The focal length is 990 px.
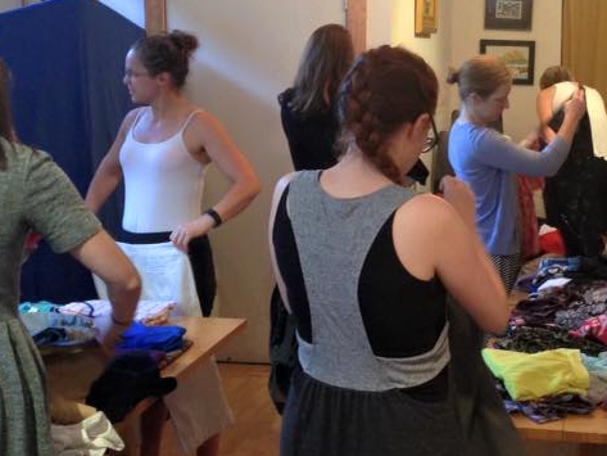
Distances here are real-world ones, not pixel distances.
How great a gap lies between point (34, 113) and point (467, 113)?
6.07 ft

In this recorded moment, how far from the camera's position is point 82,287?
14.1ft

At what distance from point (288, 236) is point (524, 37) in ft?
16.6

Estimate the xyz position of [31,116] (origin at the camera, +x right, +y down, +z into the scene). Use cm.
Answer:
(-109, -46, 415)

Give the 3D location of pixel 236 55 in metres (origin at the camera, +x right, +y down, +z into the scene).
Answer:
(-0.32, -0.83, 4.81)

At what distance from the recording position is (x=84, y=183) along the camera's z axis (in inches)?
167

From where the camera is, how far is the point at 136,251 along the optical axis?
3.31m

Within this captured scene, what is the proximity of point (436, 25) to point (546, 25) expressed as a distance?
3.25ft

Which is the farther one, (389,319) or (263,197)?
(263,197)

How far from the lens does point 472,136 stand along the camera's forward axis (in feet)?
10.6

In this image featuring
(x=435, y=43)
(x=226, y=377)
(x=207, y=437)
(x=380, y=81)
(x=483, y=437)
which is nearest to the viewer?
(x=380, y=81)

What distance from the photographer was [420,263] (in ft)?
5.66

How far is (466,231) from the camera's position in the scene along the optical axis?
177 centimetres

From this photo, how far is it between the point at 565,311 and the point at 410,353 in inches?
58.8

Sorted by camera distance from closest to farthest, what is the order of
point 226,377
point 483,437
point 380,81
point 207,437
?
point 380,81, point 483,437, point 207,437, point 226,377

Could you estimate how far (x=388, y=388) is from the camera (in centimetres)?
181

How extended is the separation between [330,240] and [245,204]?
162 centimetres

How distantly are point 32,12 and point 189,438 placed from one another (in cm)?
186

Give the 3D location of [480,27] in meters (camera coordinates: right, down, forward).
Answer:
(1.19, -1.35, 6.52)

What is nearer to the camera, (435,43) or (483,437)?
(483,437)

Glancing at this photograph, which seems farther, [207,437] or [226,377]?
[226,377]

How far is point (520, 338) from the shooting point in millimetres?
2849

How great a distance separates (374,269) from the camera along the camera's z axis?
173cm
